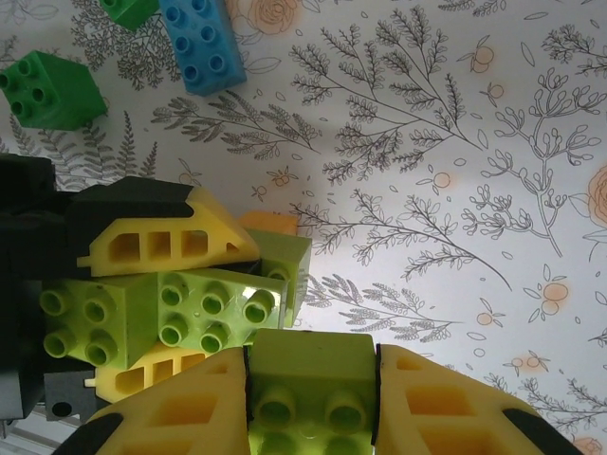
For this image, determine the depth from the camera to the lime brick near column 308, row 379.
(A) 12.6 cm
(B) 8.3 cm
B
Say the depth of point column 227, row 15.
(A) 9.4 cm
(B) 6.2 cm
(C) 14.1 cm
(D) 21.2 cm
D
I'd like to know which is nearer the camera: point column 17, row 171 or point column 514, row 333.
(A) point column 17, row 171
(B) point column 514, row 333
A
